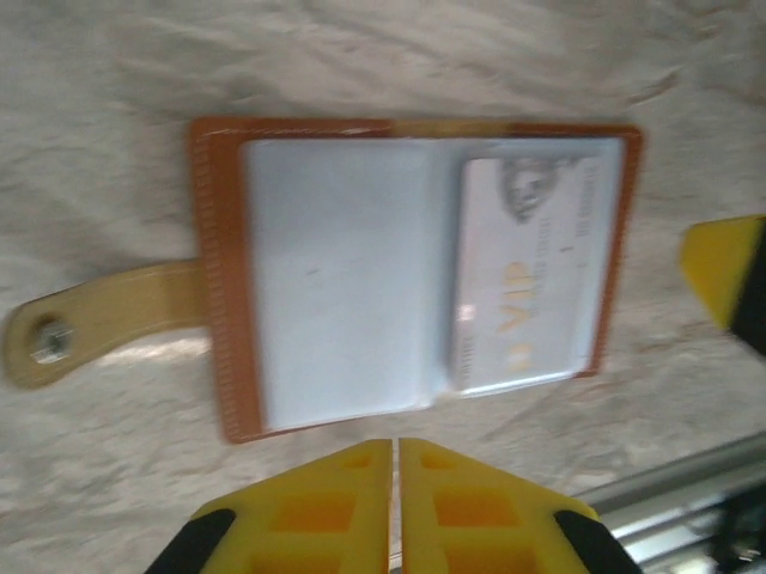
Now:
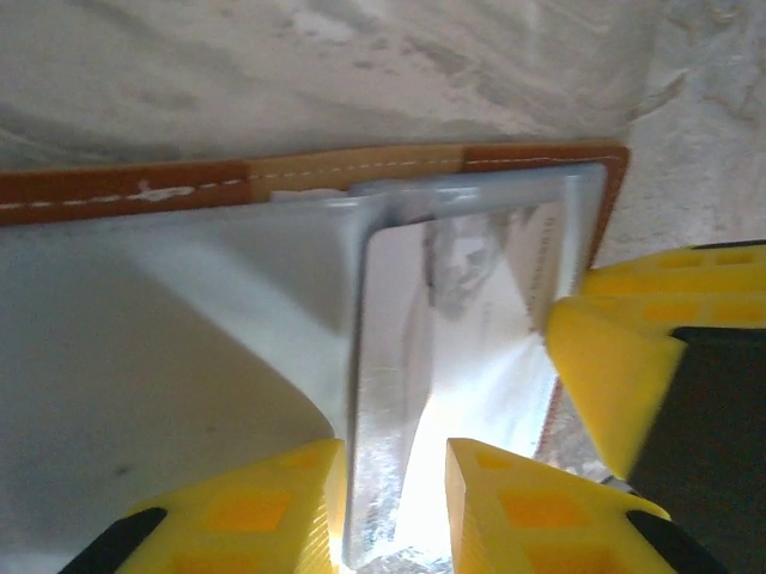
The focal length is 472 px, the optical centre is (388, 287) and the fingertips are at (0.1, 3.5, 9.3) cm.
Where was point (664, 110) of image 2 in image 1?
[664, 97]
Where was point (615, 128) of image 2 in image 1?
[620, 110]
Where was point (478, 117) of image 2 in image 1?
[507, 102]
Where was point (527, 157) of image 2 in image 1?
[556, 130]
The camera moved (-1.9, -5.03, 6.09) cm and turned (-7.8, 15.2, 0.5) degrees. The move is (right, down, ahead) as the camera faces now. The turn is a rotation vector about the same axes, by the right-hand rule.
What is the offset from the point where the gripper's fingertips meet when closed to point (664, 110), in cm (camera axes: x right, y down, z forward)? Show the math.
Same point in image 1: (664, 97)
Lens distortion: small
Corrected for the turn = (664, 97) rotated by (7.8, -15.2, -0.5) degrees = (525, 42)
Disparity in x = 525 − 664 = -139 px
Pixels from centre = 525 − 388 = 137 px
Depth = (focal length × move right − pixels from centre × move ahead) / disparity = (472 × (-1.9) − 137 × 6.09) / (-139) = (-896.8 − 834.33) / (-139) = -1731.13 / (-139) = 12.5 cm
Right of the camera ≈ 7.5 cm
Down from the camera ≈ -4.7 cm
From the fingertips = (right, down, depth) − fingertips = (7.5, -4.7, 12.5) − (0.1, 3.5, 9.3) = (7.4, -8.2, 3.2) cm
Would the fingertips close on that exact spot? no
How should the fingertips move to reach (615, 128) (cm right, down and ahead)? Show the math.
Same point in image 1: (620, 110)
Lens distortion: small
Corrected for the turn = (620, 110) rotated by (7.8, -15.2, -0.5) degrees = (487, 51)
Disparity in x = 487 − 615 = -128 px
Pixels from centre = 487 − 388 = 99 px
Depth = (focal length × move right − pixels from centre × move ahead) / disparity = (472 × (-1.9) − 99 × 6.09) / (-128) = (-896.8 − 602.91) / (-128) = -1499.71 / (-128) = 11.7 cm
Right of the camera = (x − centre x) × depth / focal length = (615 − 388) × 11.7 / 472 = 5.6 cm
Down from the camera = (y − centre y) × depth / focal length = (128 − 287) × 11.7 / 472 = -3.9 cm
From the fingertips = (right, down, depth) − fingertips = (5.6, -3.9, 11.7) − (0.1, 3.5, 9.3) = (5.5, -7.4, 2.4) cm
Would the fingertips close on that exact spot? no
